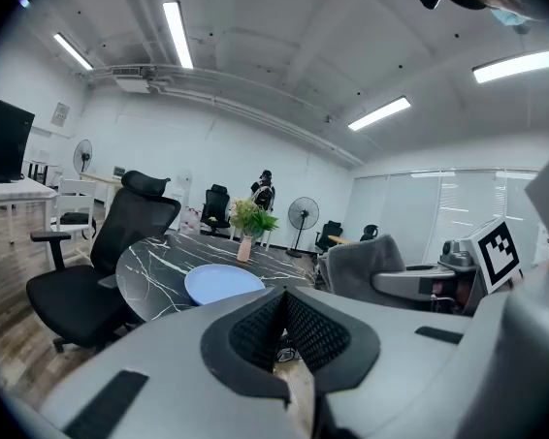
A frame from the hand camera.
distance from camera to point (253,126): 3.03 meters
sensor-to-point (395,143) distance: 2.46 meters
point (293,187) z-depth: 3.40 meters
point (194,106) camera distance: 2.59 meters
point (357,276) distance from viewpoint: 0.17 meters
